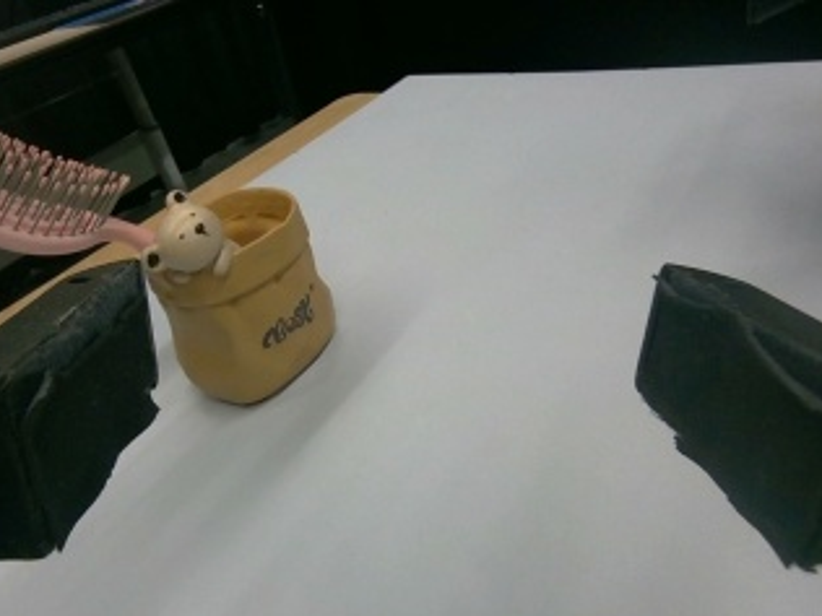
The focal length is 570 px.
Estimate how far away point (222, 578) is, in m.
0.207
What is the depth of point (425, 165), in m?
0.452
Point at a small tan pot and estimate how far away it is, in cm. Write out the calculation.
Position in the image: (251, 318)
Edge pixels: (173, 324), (315, 270)
Span in the image = √((315 − 173)² + (324 − 270)²) = 152 px
True span ≈ 6.9 cm
Depth = focal length × true span ÷ span in the image = 570 × 6.9 ÷ 152 = 25.9 cm
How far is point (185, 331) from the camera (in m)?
0.256
